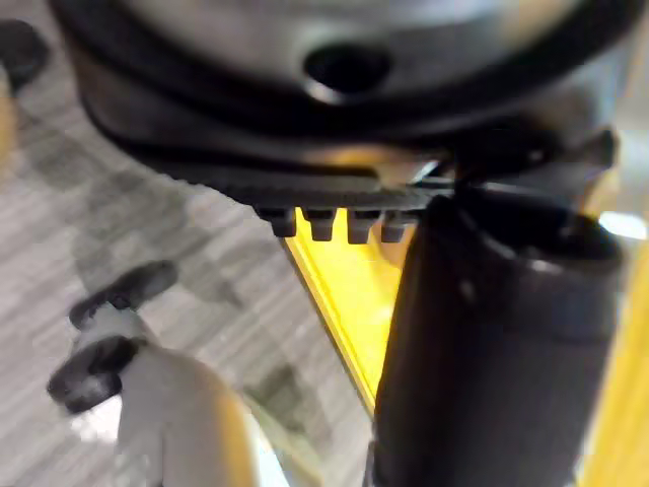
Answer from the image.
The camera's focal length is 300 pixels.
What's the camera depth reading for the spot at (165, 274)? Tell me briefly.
Roughly 0.637 metres.
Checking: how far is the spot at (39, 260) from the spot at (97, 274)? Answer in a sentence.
It comes to 0.088 metres.
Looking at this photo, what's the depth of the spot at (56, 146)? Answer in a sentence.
The camera is 0.513 metres from the spot at (56, 146).
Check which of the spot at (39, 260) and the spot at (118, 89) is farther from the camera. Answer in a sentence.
The spot at (39, 260), it's more distant.
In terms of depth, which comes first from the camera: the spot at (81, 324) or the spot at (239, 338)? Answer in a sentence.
The spot at (81, 324) is closer to the camera.
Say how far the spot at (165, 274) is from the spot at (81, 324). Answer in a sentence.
They're about 0.166 metres apart.
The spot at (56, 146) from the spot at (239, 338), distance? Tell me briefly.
Approximately 0.574 metres.
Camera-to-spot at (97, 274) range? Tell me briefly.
Around 0.574 metres.
